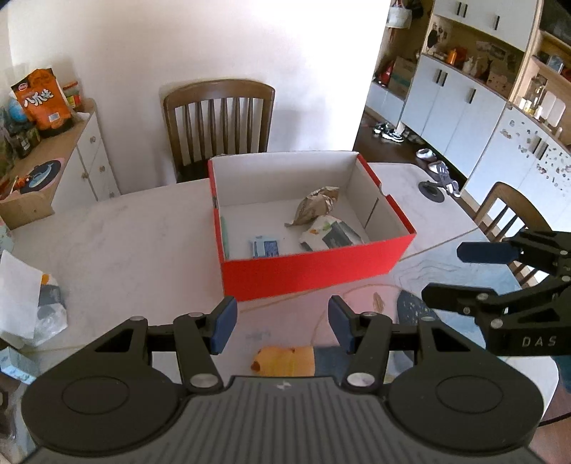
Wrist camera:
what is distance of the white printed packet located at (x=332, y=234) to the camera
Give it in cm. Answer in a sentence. I'd say 43.7 centimetres.
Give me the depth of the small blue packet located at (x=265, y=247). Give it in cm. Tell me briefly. Looks like 44.3 centimetres.
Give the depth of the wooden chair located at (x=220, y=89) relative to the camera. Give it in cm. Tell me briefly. Estimated at 95.5 centimetres.
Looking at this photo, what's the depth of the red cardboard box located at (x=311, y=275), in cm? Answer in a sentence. It's 37.7 centimetres away.
